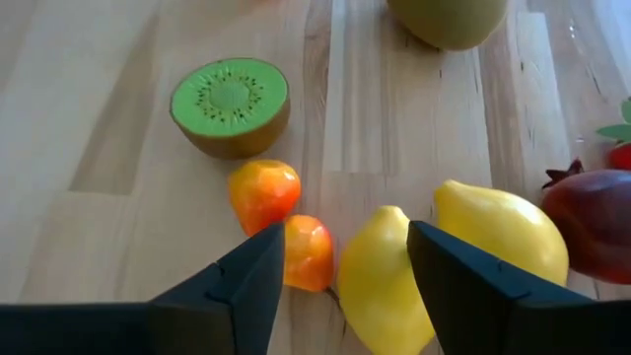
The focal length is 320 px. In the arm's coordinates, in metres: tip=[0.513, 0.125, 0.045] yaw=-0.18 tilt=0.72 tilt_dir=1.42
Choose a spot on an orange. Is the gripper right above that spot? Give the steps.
Orange: pixel (308, 250)
Where the gripper would land: (350, 240)
Offset right in the picture ~ -0.017 m
Offset up in the picture ~ -0.003 m
Picture right, in the arm's axes = (cos(yaw), sin(yaw)) = (cos(-0.18), sin(-0.18)) = (0.984, -0.179)
Picture up, in the arm's axes = (-sin(yaw), cos(yaw)) = (0.179, 0.984)
Move = offset right * picture right + offset up * picture up = -0.017 * (0.984, -0.179) + (-0.003) * (0.179, 0.984) = (-0.017, 0.000) m
Target = tip + move = (0.513, 0.125) + (-0.017, 0.000) = (0.496, 0.125) m
Distance to move = sqrt((-0.017)**2 + 0.000**2) = 0.017 m
Lined up (within 0.02 m)? 0.017 < 0.02, so yes
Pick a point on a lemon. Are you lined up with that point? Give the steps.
Lemon: pixel (380, 281)
Where the gripper would land: (350, 240)
Offset right in the picture ~ 0.011 m
Offset up in the picture ~ -0.015 m
Picture right, in the arm's axes = (cos(yaw), sin(yaw)) = (cos(-0.18), sin(-0.18)) = (0.984, -0.179)
Picture up, in the arm's axes = (-sin(yaw), cos(yaw)) = (0.179, 0.984)
Move = offset right * picture right + offset up * picture up = 0.011 * (0.984, -0.179) + (-0.015) * (0.179, 0.984) = (0.008, -0.017) m
Target = tip + move = (0.513, 0.125) + (0.008, -0.017) = (0.521, 0.108) m
Distance to move = sqrt(0.008**2 + (-0.017)**2) = 0.019 m
Lined up (within 0.02 m)? 0.019 < 0.02, so yes
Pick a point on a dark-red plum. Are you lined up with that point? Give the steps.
Dark-red plum: pixel (596, 222)
Where the gripper would land: (350, 240)
Offset right in the picture ~ 0.096 m
Offset up in the picture ~ 0.006 m
Picture right, in the arm's axes = (cos(yaw), sin(yaw)) = (cos(-0.18), sin(-0.18)) = (0.984, -0.179)
Picture up, in the arm's axes = (-sin(yaw), cos(yaw)) = (0.179, 0.984)
Move = offset right * picture right + offset up * picture up = 0.096 * (0.984, -0.179) + 0.006 * (0.179, 0.984) = (0.096, -0.011) m
Target = tip + move = (0.513, 0.125) + (0.096, -0.011) = (0.609, 0.114) m
Distance to move = sqrt(0.096**2 + (-0.011)**2) = 0.097 m
Lined up (within 0.02 m)? 0.097 >= 0.02, so no
